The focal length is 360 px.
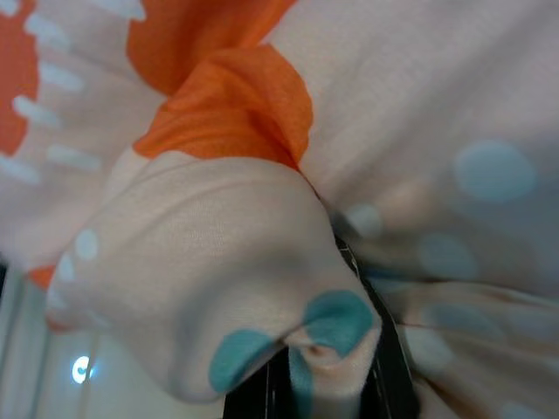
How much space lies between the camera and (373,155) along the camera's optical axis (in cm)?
6.7

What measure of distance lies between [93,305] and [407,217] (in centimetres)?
6.3

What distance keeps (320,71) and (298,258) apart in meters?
0.037

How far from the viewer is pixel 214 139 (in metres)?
0.084

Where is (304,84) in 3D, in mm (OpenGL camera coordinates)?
(5, 25, -73)

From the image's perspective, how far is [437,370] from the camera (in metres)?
0.073

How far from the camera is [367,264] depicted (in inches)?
3.34

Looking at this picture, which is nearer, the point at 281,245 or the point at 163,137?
the point at 281,245

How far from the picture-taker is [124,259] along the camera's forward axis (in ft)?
0.208

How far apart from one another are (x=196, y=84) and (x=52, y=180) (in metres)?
0.061

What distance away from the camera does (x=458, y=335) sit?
0.240ft

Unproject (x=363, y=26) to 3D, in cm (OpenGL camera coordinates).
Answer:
(1.5, 3.3, -6.5)

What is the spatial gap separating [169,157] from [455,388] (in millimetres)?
76

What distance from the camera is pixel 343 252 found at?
0.258ft

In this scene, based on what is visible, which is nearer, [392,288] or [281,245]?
[281,245]

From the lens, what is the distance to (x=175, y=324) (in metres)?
0.060

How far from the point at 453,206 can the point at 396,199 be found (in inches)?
0.42

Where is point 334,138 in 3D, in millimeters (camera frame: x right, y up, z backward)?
(10, 14, -71)

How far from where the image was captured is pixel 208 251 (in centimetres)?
6.0
